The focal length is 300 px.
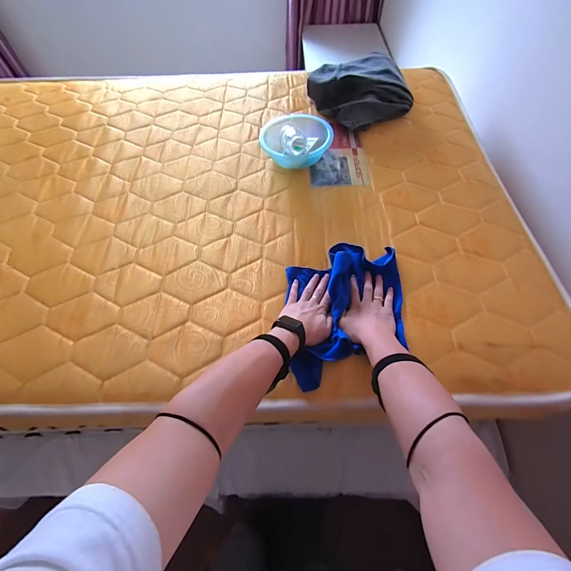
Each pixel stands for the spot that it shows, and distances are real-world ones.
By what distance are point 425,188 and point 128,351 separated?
0.809m

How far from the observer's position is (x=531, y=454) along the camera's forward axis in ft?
3.043

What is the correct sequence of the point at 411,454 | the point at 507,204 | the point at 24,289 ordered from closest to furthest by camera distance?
1. the point at 411,454
2. the point at 24,289
3. the point at 507,204

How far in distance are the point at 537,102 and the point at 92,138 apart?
147.1cm

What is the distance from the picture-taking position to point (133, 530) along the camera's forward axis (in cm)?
21.1

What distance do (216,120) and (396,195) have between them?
2.061ft

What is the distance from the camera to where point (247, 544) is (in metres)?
0.915

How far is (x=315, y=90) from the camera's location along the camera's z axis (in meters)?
0.927

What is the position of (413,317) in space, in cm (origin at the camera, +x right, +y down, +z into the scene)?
(26.1, 6.6, 61.4)

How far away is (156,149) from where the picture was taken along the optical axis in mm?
910

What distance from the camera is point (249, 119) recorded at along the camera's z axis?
0.983 m

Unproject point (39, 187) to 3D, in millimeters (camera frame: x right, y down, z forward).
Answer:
(-682, -272, 833)

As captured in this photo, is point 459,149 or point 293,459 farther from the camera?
point 293,459

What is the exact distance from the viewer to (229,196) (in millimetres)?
813

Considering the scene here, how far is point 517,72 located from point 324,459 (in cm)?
152.8

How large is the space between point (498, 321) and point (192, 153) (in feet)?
2.917

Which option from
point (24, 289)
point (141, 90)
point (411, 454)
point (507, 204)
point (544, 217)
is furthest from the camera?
point (141, 90)

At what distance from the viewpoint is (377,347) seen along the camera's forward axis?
1.610 ft

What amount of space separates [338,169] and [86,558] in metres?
0.867

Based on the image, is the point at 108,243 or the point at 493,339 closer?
the point at 493,339

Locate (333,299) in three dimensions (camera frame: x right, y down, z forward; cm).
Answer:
(9.8, 2.9, 61.5)

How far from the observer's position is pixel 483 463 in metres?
0.274

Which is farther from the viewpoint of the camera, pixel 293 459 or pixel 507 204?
pixel 293 459
